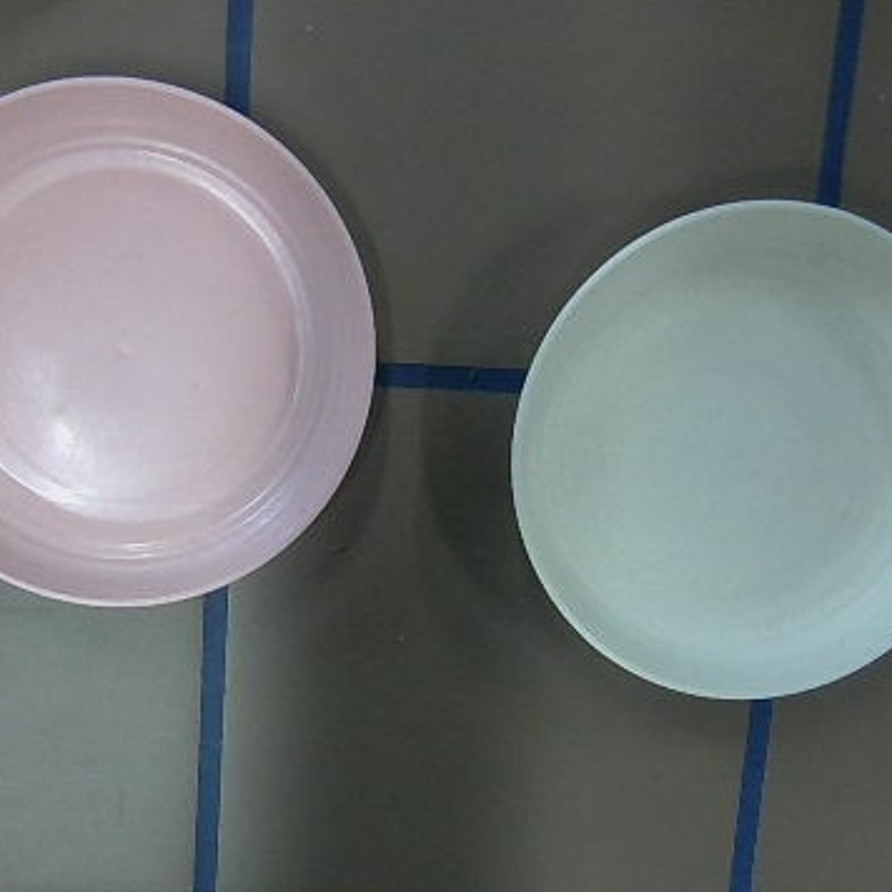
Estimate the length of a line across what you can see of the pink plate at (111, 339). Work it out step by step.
True span ≈ 20.5 cm
Opposite edges: (111, 78), (111, 605)
Span in pixels = 605 - 78 = 527 px
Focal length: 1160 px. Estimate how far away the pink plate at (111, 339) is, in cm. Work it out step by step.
Depth = focal length · true span / span in pixels = 1160 · 20.5 / 527 = 45.1 cm
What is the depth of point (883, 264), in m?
0.462
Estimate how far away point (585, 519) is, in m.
0.489
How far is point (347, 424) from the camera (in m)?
0.472
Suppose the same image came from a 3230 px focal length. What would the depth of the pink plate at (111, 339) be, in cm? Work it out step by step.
Depth = focal length · true span / span in pixels = 3230 · 20.5 / 527 = 125.6 cm
